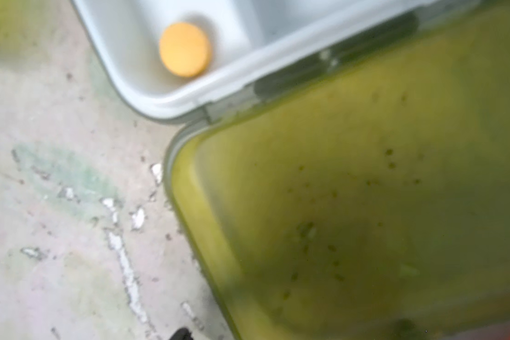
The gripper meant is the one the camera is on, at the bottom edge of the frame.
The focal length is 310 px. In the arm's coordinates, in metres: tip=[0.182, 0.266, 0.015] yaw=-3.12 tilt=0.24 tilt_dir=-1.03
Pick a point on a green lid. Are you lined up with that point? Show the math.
Green lid: at (401, 182)
Going straight down, the gripper lands at: (289, 328)
Gap right in the picture ≈ 0.029 m
Gap up in the picture ≈ 0.047 m
Picture right, in the arm's axes = (cos(yaw), sin(yaw)) = (cos(-3.12), sin(-3.12)) = (-1.000, -0.022)
Picture up, in the arm's axes = (-sin(yaw), cos(yaw)) = (0.022, -1.000)
Move = gap right × picture right + gap up × picture up = 0.029 × (-1.000, -0.022) + 0.047 × (0.022, -1.000) = (-0.028, -0.048) m
New position = tip + move = (0.182, 0.266) + (-0.028, -0.048) = (0.154, 0.218) m
Length of the move = √((-0.028)² + (-0.048)²) = 0.056 m
Lined up (within 0.02 m)? 0.056 ≥ 0.02, so no
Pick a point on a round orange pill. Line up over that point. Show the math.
Round orange pill: at (185, 49)
Going straight down, the gripper lands at: (289, 328)
Gap right in the picture ≈ -0.026 m
Gap up in the picture ≈ 0.079 m
Picture right, in the arm's axes = (cos(yaw), sin(yaw)) = (cos(-3.12), sin(-3.12)) = (-1.000, -0.022)
Picture up, in the arm's axes = (-sin(yaw), cos(yaw)) = (0.022, -1.000)
Move = gap right × picture right + gap up × picture up = -0.026 × (-1.000, -0.022) + 0.079 × (0.022, -1.000) = (0.028, -0.078) m
New position = tip + move = (0.182, 0.266) + (0.028, -0.078) = (0.210, 0.188) m
Length of the move = √(0.028² + (-0.078)²) = 0.083 m
Lined up to begin with (within 0.02 m)? 0.083 ≥ 0.02, so no
